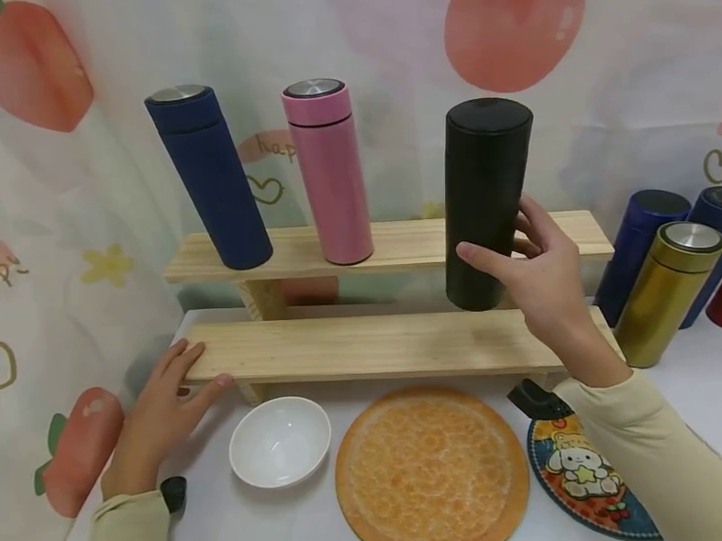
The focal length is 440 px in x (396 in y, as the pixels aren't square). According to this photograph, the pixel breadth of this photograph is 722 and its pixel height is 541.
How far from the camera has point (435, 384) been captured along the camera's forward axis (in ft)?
1.914

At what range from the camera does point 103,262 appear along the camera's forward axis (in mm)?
607

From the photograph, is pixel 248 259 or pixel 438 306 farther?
pixel 438 306

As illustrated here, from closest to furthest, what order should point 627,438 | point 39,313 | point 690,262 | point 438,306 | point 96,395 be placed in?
point 627,438 → point 690,262 → point 39,313 → point 96,395 → point 438,306

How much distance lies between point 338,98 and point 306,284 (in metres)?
0.387

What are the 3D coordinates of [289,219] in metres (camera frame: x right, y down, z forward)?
(-0.104, -0.082, 0.654)

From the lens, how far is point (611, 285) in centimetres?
57.4

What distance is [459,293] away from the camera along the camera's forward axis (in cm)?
46.1

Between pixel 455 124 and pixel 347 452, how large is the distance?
0.419m

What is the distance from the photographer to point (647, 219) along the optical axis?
1.649 ft

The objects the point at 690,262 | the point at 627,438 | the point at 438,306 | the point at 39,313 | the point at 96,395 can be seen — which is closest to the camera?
the point at 627,438

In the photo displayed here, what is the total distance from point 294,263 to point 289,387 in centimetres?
19.5

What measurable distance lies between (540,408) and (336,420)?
0.285 meters

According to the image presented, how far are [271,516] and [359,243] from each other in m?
0.345

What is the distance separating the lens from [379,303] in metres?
0.753

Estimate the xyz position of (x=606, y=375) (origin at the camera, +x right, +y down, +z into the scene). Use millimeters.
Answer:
(190, 91, 333)

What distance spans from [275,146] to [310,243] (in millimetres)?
141

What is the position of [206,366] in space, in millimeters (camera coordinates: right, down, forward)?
(-195, 135, 574)

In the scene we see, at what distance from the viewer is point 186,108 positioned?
44.1cm

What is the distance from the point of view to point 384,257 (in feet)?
1.763

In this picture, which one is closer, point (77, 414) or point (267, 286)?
point (77, 414)

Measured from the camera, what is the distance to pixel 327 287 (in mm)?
732
